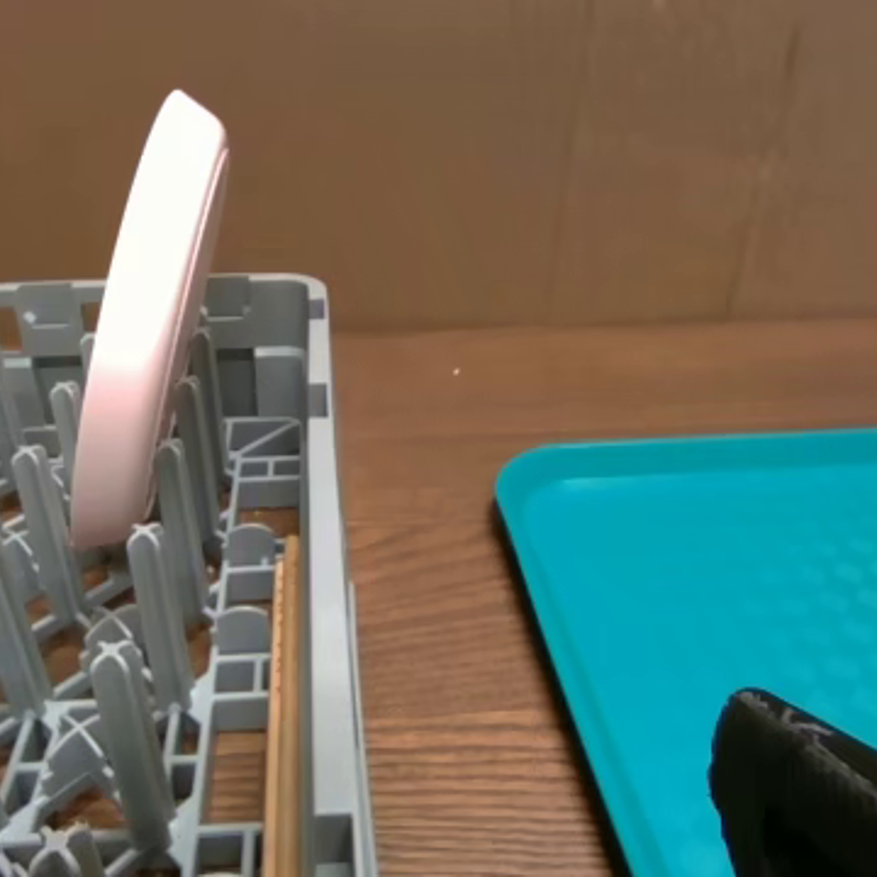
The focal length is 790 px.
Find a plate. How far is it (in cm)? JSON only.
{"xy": [149, 317], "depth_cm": 23.8}
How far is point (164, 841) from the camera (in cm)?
23.1
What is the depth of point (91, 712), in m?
0.28
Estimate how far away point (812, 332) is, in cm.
58.6
